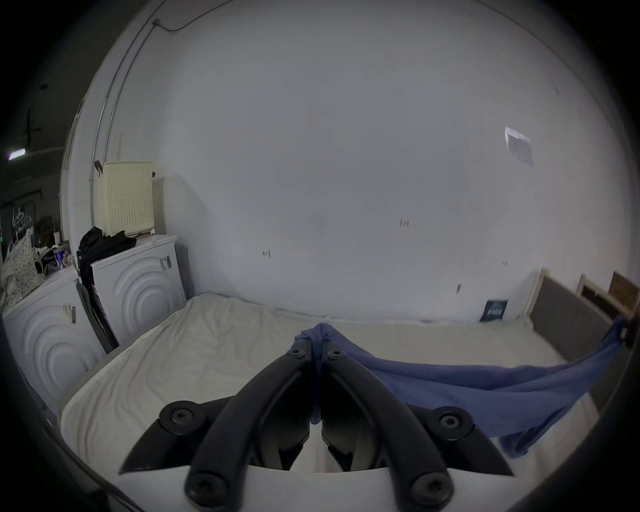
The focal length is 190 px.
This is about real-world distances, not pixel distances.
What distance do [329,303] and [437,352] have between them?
558 mm

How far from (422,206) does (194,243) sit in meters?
1.291

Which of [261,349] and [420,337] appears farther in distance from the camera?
[420,337]

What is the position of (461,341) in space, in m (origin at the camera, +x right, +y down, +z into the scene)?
(0.624, 0.373, 0.633)

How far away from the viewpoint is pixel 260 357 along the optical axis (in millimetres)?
586

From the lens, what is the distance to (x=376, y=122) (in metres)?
0.661

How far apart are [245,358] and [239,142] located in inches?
38.93

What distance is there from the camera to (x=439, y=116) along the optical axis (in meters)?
0.581

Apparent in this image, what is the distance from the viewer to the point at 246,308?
0.869 m

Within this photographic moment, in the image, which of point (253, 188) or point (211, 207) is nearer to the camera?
point (253, 188)

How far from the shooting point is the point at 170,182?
3.204 ft

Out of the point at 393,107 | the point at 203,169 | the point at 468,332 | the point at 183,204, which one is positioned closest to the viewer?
the point at 393,107

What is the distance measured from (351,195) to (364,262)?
0.303 m

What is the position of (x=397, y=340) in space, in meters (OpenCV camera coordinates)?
(0.322, 0.346, 0.701)

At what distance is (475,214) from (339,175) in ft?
2.147

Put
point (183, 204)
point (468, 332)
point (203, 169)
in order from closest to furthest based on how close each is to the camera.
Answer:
point (468, 332) → point (203, 169) → point (183, 204)

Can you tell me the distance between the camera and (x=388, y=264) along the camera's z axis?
82.1 cm

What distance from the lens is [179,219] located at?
103.1 cm

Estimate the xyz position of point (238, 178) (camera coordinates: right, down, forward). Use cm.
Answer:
(-41.8, -40.5, 86.4)

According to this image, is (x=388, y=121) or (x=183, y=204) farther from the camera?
(x=183, y=204)

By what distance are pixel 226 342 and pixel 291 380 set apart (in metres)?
0.721

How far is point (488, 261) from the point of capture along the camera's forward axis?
0.699 m

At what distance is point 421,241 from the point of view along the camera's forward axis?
76.1 cm
